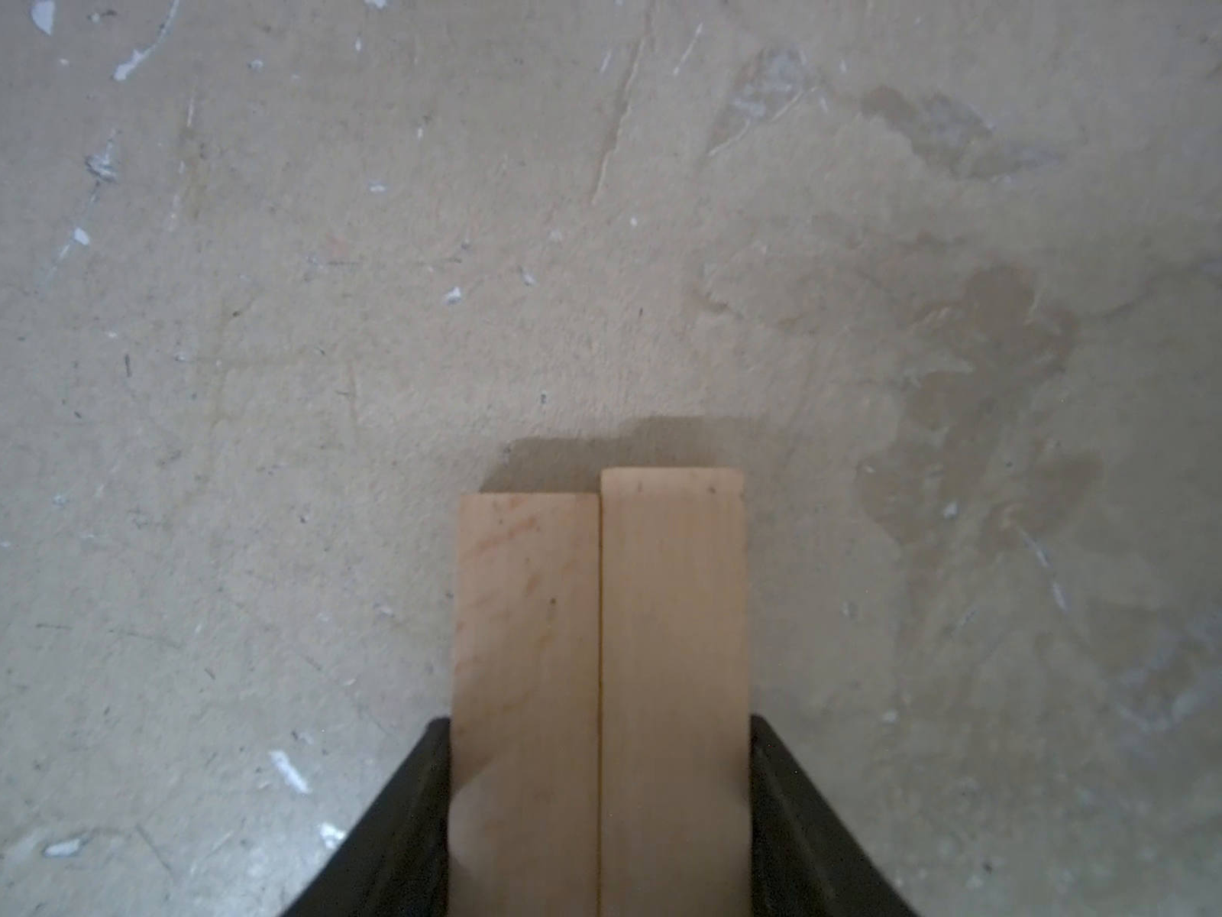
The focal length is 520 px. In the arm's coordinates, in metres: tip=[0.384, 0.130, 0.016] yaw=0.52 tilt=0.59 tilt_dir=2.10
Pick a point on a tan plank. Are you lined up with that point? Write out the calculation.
Tan plank: at (674, 542)
Where the gripper would land: (588, 750)
Error right in the image ≈ 0.015 m
Error up in the image ≈ 0.035 m
Image right, in the arm's axes = (cos(yaw), sin(yaw)) = (cos(0.52), sin(0.52)) = (0.868, 0.497)
Image up, in the arm's axes = (-sin(yaw), cos(yaw)) = (-0.497, 0.868)
Move = error right × image right + error up × image up = 0.015 × (0.868, 0.497) + 0.035 × (-0.497, 0.868) = (-0.004, 0.038) m
Goal = tip + move = (0.384, 0.130) + (-0.004, 0.038) = (0.380, 0.168) m
Length of the move = √((-0.004)² + 0.038²) = 0.038 m
Lined up (within 0.02 m)? 0.038 ≥ 0.02, so no
